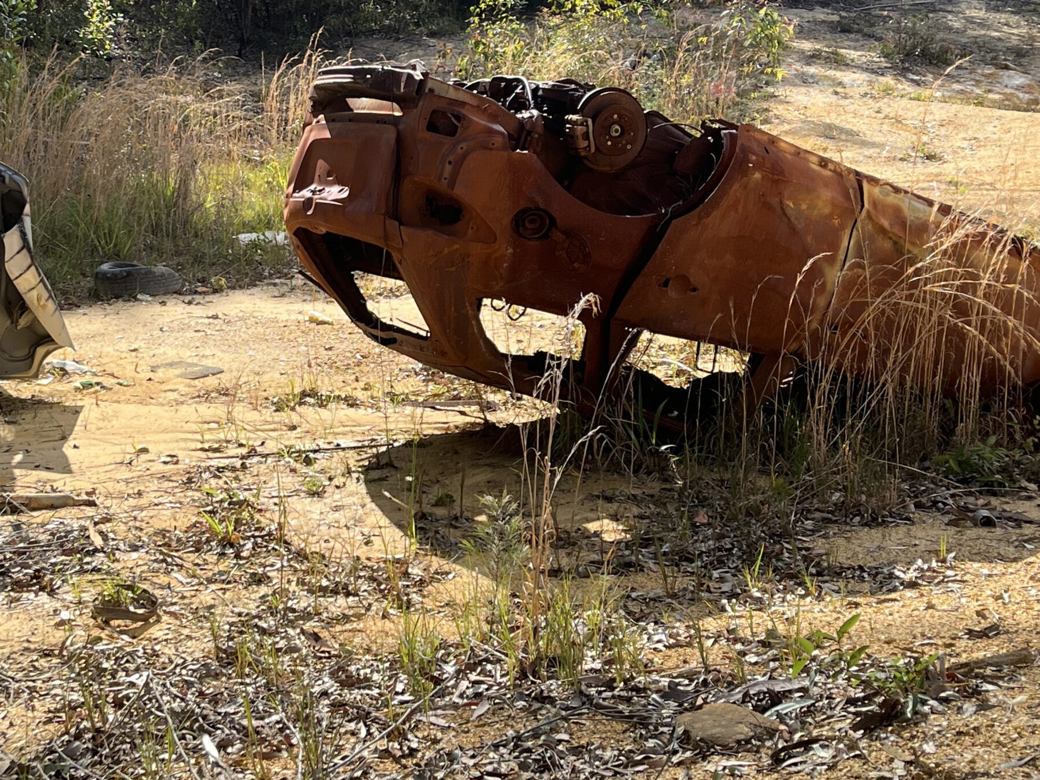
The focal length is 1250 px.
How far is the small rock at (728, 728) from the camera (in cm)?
273.8
